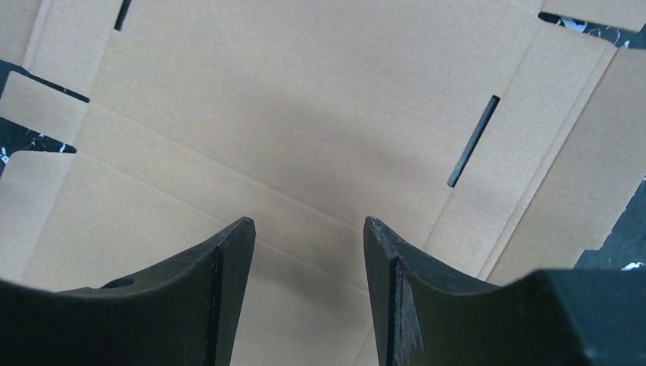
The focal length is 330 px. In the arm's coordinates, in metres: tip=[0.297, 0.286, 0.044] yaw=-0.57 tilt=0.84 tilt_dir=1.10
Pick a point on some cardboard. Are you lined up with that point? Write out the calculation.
Cardboard: at (283, 112)
Where the gripper would land if lowered straight down: (314, 217)
Offset right in the picture ≈ -0.015 m
Offset up in the picture ≈ 0.055 m
Picture right, in the arm's axes = (cos(yaw), sin(yaw)) = (cos(-0.57), sin(-0.57)) = (0.842, -0.540)
Picture up, in the arm's axes = (-sin(yaw), cos(yaw)) = (0.540, 0.842)
Move = offset right × picture right + offset up × picture up = -0.015 × (0.842, -0.540) + 0.055 × (0.540, 0.842) = (0.017, 0.054) m
Goal = tip + move = (0.297, 0.286) + (0.017, 0.054) = (0.314, 0.340) m
Distance to move = √(0.017² + 0.054²) = 0.057 m
Lined up (within 0.02 m)? 0.057 ≥ 0.02, so no
